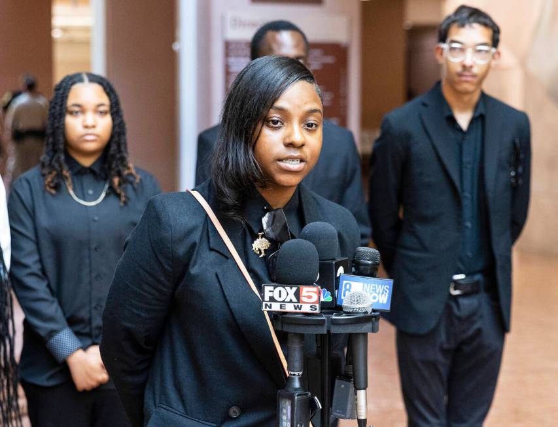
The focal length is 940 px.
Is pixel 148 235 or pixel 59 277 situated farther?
pixel 59 277

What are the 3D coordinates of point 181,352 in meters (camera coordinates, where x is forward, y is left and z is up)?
(2.53, 0.26, -0.38)

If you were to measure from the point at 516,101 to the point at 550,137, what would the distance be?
667mm

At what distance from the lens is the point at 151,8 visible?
848cm

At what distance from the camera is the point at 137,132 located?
27.6ft

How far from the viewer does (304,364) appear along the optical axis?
2.22m

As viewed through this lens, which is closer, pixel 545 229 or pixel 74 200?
pixel 74 200

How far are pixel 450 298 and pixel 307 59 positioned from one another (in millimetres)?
1315

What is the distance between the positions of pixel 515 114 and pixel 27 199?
2.33 meters

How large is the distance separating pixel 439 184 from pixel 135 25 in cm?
474

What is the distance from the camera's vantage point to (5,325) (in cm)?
338

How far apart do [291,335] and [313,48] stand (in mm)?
4878

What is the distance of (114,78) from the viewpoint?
27.2ft

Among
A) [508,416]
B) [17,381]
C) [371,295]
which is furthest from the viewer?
[508,416]

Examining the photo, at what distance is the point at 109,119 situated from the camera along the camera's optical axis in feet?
13.2

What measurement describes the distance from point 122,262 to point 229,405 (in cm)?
49

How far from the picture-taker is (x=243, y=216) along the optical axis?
2.51m

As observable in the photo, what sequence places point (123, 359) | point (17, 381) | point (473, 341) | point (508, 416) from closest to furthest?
point (123, 359)
point (17, 381)
point (473, 341)
point (508, 416)

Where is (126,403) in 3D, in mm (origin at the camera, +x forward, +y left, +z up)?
(2727, 443, -554)

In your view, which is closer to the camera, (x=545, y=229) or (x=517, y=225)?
(x=517, y=225)

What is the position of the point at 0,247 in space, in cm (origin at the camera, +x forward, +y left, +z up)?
(335, 99, -12)

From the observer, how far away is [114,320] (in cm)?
259

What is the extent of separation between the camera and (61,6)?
84.2 feet
